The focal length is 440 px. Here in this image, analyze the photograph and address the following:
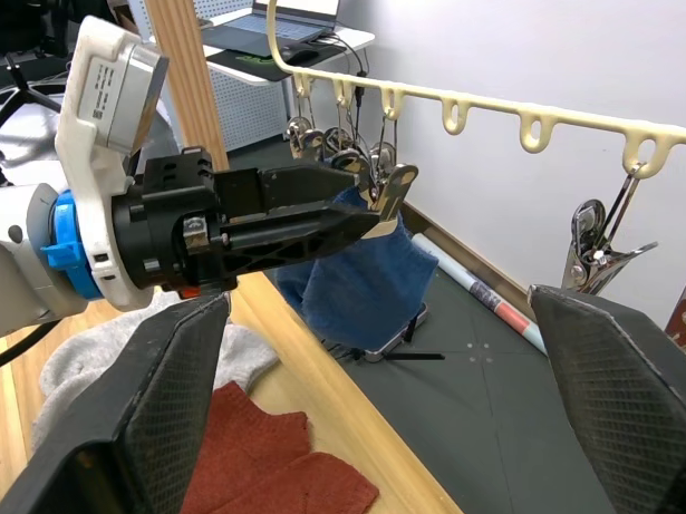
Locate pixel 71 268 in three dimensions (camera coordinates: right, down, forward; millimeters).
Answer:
(-116, 5, 185)

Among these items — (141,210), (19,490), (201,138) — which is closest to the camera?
(19,490)

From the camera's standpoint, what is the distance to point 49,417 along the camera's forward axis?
13.60 inches

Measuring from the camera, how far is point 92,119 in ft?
0.539

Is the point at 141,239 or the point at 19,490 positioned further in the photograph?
the point at 141,239

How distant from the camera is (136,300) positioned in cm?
19.7

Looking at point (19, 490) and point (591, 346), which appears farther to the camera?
point (591, 346)

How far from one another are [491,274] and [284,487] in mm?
1014

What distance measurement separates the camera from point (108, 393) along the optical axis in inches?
2.50

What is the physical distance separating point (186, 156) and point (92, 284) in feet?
0.238

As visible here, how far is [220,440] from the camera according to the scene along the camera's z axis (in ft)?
1.136

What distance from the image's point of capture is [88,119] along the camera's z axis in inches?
6.45

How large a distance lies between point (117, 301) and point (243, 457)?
20.1 centimetres

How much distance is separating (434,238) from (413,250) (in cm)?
103.4

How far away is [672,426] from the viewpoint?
0.061 m

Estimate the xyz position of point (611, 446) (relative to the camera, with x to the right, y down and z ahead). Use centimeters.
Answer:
(4.6, 3.3, 7.5)

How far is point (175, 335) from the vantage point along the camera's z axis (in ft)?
0.249

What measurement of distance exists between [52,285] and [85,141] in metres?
0.065

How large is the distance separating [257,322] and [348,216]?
0.887ft

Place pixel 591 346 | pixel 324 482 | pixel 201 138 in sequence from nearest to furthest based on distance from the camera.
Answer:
pixel 591 346 < pixel 324 482 < pixel 201 138

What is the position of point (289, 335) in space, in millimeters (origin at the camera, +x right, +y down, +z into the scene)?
(-53, 77, 432)

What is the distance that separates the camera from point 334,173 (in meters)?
0.234

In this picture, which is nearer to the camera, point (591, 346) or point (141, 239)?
point (591, 346)
